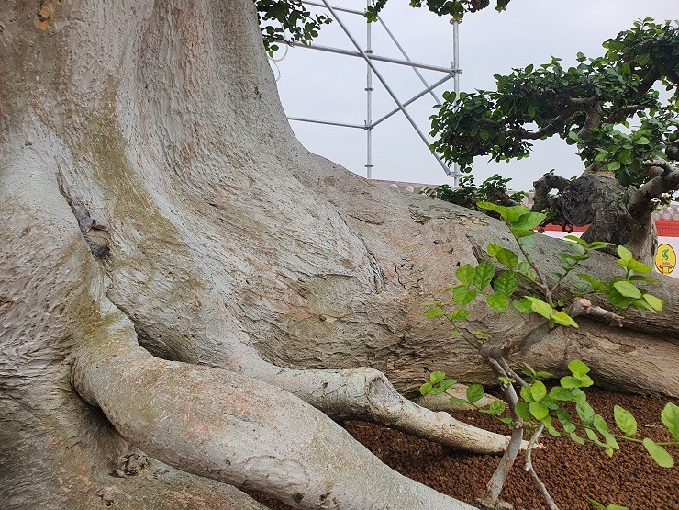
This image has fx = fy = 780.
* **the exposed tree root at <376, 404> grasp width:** 6 cm
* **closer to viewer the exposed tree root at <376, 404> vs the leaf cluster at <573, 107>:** the exposed tree root
